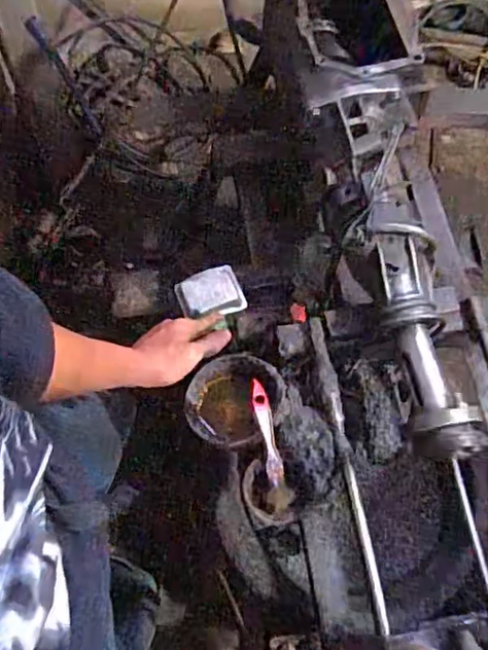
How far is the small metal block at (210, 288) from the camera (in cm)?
81.2
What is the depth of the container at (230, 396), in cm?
74.6
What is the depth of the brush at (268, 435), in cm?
70.2
